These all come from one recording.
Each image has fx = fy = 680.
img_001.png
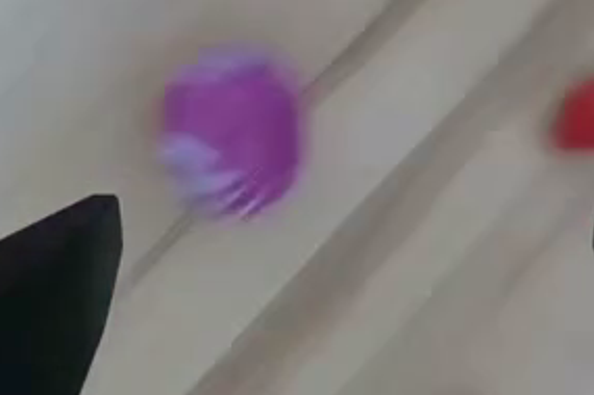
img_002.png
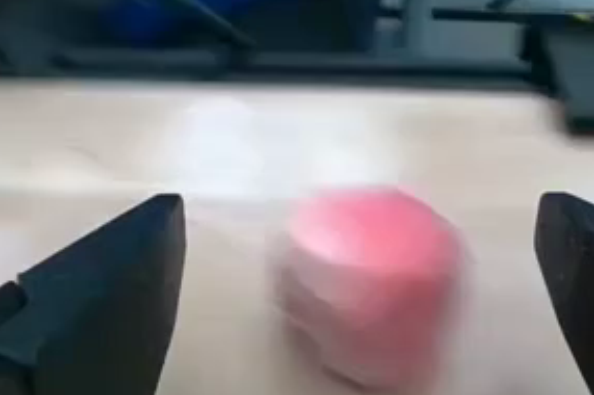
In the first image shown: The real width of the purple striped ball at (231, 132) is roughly 4.4 cm.
